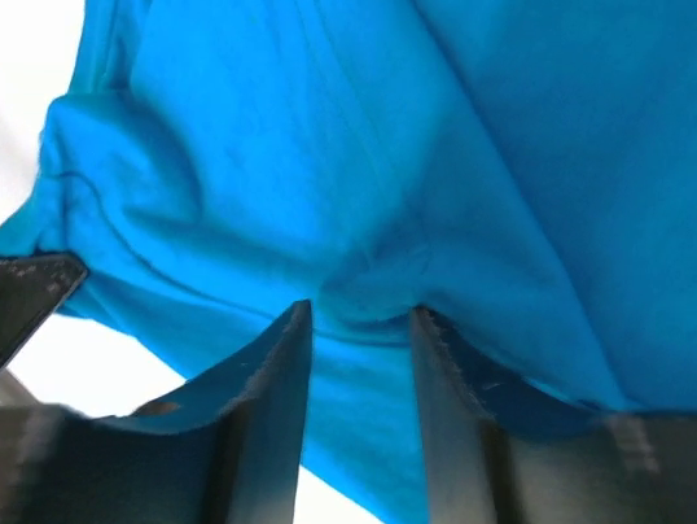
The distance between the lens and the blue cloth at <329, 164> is 15.6 centimeters.
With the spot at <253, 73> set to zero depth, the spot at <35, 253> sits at 4.8 centimeters.
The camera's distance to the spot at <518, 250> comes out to 13.1 centimeters.
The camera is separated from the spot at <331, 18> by 14.0 centimeters.
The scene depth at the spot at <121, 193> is 19.0 centimeters.
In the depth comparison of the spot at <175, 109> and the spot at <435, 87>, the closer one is the spot at <435, 87>.
